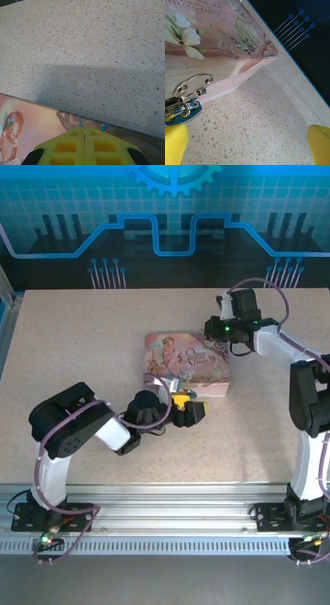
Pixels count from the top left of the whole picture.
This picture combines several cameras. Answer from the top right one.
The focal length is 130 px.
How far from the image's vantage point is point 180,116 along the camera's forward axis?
8.4 centimetres

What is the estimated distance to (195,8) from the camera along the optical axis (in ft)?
0.299

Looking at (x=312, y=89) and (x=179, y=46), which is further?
(x=312, y=89)

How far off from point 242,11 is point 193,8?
0.206ft

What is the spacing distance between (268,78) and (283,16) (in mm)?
420

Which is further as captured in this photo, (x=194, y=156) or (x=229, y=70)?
(x=194, y=156)

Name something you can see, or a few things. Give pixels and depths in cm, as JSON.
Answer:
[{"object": "hasp", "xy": [192, 84], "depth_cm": 7.1}, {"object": "padlock", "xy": [180, 112], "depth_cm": 8.0}, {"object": "pink box", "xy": [204, 44], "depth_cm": 7.7}]

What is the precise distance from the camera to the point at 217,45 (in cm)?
8.4

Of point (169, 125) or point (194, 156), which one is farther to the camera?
point (194, 156)

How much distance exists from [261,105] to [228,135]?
0.088 metres

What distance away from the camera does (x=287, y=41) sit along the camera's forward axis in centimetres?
59.9

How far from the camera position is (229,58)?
3.37 inches

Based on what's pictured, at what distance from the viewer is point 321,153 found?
0.078 meters

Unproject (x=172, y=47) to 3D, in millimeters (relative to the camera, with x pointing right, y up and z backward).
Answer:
(-36, 16, -62)

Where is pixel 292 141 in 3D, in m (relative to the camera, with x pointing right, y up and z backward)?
(0.077, -0.101, -0.228)

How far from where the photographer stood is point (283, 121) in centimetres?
24.5

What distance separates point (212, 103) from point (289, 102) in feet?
0.650

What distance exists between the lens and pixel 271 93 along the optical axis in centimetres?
27.1
